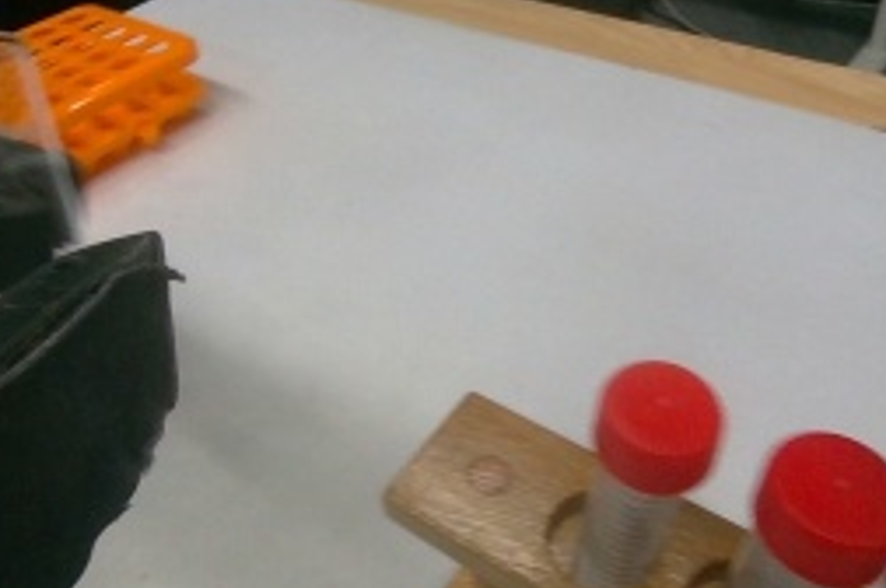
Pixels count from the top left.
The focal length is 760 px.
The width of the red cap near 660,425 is 2 cm.
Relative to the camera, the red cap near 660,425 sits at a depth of 12 cm.
